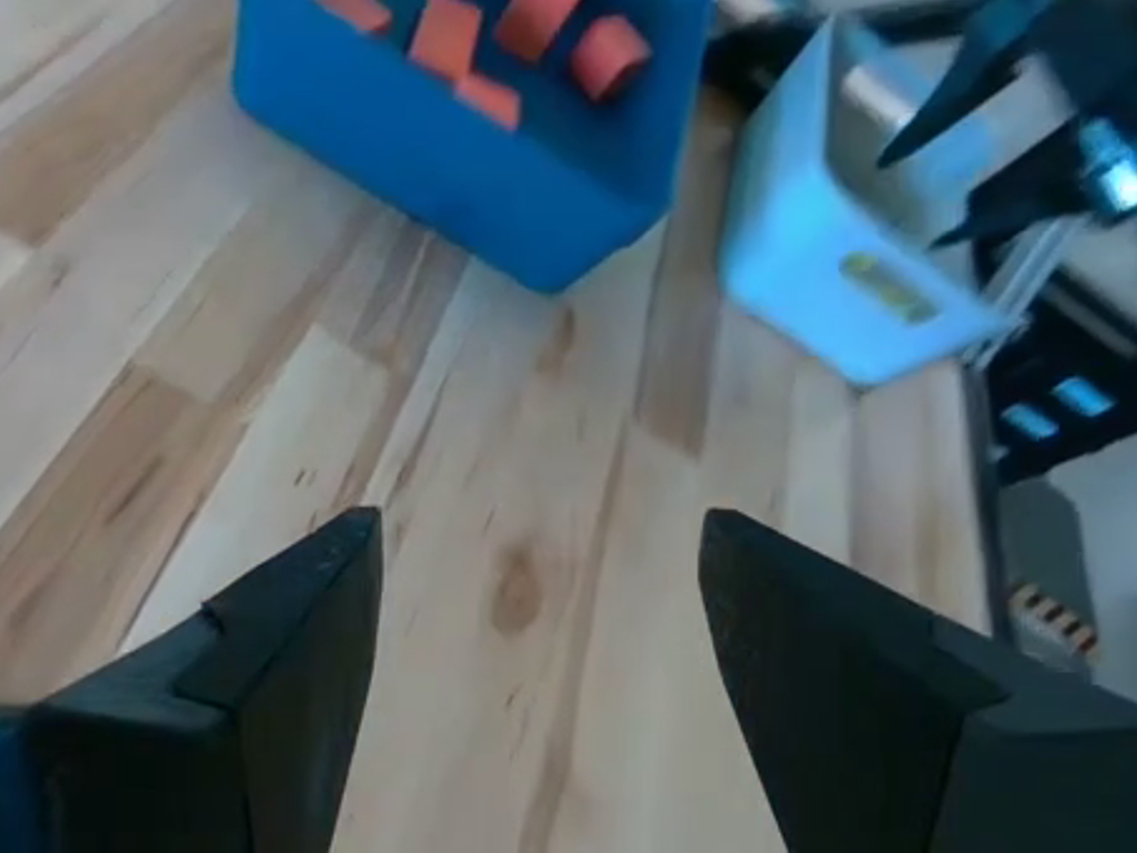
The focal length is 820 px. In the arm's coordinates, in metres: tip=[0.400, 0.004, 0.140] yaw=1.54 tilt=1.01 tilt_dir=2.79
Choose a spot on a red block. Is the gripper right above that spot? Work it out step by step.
Red block: at (453, 16)
Spot straight below the gripper: (272, 751)
Gap right in the picture: about 0.033 m
Gap up in the picture: about 0.344 m
Picture right, in the arm's axes = (cos(yaw), sin(yaw)) = (cos(1.54), sin(1.54)) = (0.031, 1.000)
Picture up, in the arm's axes = (-sin(yaw), cos(yaw)) = (-1.000, 0.031)
Move = gap right * picture right + gap up * picture up = 0.033 * (0.031, 1.000) + 0.344 * (-1.000, 0.031) = (-0.343, 0.044) m
Goal = tip + move = (0.400, 0.004) + (-0.343, 0.044) = (0.057, 0.048) m
Distance to move = sqrt((-0.343)^2 + 0.044^2) = 0.346 m
Lined up (within 0.02 m)? 0.346 >= 0.02, so no
